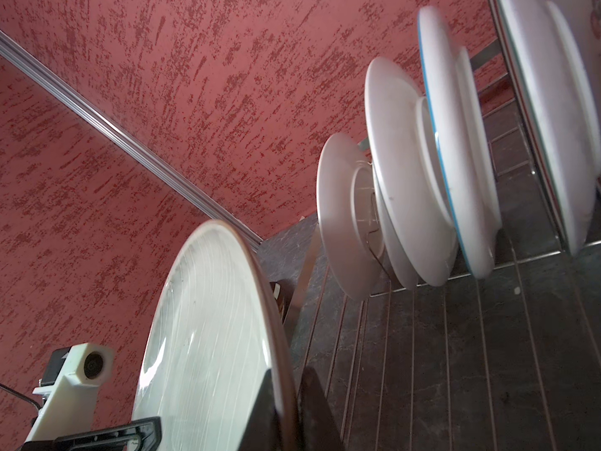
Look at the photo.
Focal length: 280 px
Does the point at [463, 28] sit beyond the 20 centimetres mark from the camera? -> yes
Is the point at [427, 20] further back in the scene than the point at [210, 235]? -> yes
Looking at this photo, what's the depth of the point at [294, 261]? I need it in cm. -> 62.9 centimetres
Am I right that the point at [339, 257] is closer to the camera than the point at [261, 374], or not? -> no
Tell me the distance from the viewpoint to the point at [65, 312]. I need it in cm. -> 58.8 centimetres
